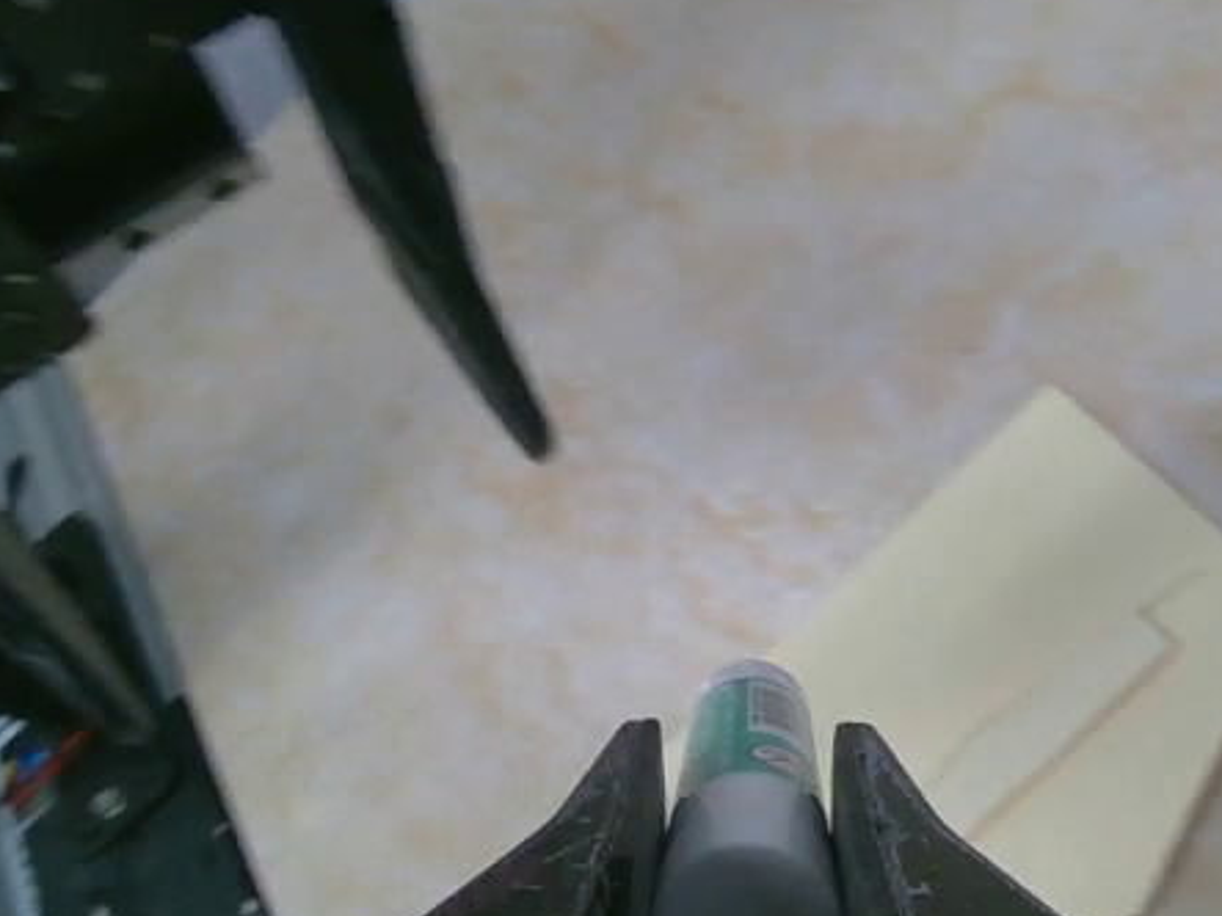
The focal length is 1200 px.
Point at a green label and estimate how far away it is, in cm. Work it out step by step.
Pixel: (751, 729)
Opposite edges: (688, 736), (809, 736)
Size in the image = 809 - 688 = 121 px
Actual size ~ 1.5 cm
Distance = focal length * actual size / size in the image = 1200 * 1.5 / 121 = 14.9 cm
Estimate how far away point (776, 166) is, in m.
0.55
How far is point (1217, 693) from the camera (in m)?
0.40
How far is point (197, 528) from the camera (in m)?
0.64
